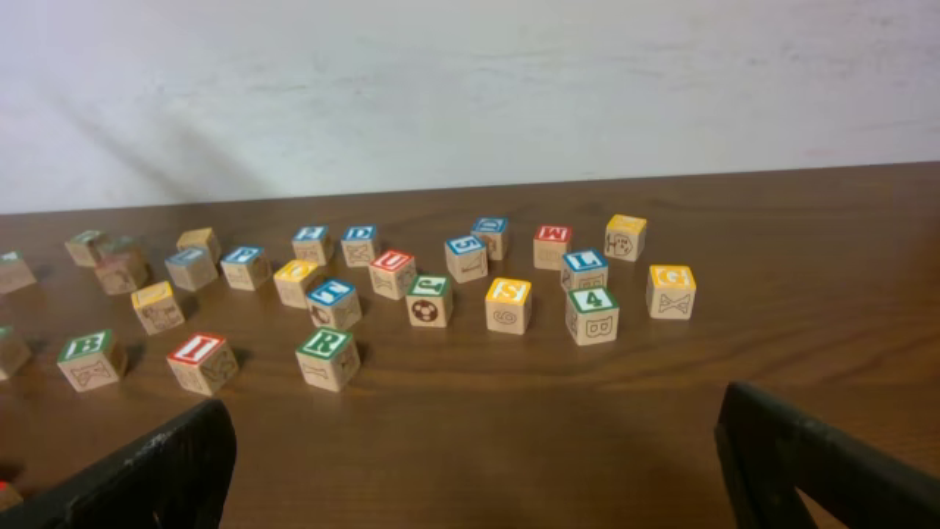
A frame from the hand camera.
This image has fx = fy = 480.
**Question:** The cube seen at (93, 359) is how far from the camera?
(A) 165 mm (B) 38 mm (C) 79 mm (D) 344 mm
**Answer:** D

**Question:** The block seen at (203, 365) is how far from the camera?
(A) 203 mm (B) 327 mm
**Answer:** B

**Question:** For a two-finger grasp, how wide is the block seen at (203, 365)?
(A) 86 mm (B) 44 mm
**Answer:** B

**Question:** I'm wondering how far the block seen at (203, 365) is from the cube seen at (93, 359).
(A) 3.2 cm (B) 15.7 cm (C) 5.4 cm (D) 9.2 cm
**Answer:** D

